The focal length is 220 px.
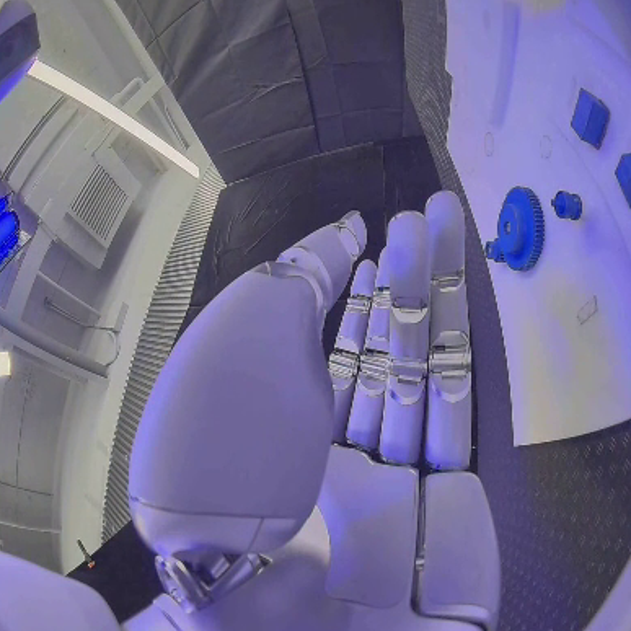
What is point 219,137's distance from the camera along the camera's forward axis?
3.638 feet

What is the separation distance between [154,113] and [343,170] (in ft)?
7.654

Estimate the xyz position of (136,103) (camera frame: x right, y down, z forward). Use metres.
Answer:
(-1.423, -1.380, 1.090)

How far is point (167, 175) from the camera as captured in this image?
1814 millimetres

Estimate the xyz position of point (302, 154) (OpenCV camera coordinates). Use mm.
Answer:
(-69, -760, 1165)

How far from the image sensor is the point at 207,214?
130.1cm

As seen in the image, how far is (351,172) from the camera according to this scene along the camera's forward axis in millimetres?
998

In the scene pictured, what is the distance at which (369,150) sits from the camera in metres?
1.017

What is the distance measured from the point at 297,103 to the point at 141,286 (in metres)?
1.415

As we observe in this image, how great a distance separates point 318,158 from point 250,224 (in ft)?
1.569

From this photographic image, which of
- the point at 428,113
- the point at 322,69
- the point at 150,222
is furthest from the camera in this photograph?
the point at 150,222

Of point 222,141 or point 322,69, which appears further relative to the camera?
point 222,141

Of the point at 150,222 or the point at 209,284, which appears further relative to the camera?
the point at 150,222

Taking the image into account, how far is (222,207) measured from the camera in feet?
4.066

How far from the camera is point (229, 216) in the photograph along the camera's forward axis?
3.880ft

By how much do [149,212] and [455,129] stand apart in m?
2.304

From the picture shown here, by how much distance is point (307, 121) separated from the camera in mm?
1036
